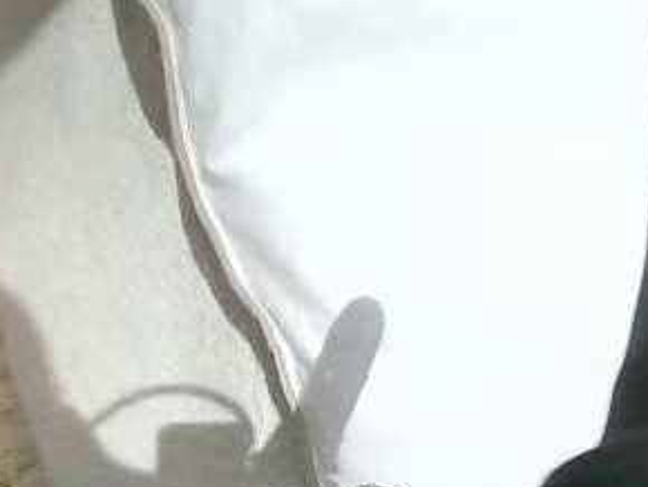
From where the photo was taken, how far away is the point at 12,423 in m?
0.303

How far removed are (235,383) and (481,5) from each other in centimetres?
18.9

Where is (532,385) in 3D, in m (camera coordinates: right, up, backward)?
(0.079, -0.053, -0.254)

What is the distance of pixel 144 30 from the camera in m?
0.298

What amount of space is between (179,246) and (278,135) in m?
0.062

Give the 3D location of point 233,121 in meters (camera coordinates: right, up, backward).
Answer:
(-0.036, 0.049, -0.288)

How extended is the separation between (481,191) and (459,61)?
57mm

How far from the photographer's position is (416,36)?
298mm

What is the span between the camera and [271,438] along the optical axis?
279 millimetres

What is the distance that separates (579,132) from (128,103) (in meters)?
0.187

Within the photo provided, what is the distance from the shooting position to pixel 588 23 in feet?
1.034

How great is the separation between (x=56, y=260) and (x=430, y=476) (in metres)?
0.187

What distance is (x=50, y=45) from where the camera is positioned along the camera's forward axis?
0.311 m

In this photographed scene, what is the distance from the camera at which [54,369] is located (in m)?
0.302

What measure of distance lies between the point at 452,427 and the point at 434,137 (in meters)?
0.116

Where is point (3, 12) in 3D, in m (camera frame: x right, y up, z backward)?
(-0.138, 0.098, -0.318)

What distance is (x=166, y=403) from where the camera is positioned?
0.291m

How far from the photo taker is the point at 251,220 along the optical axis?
279 mm
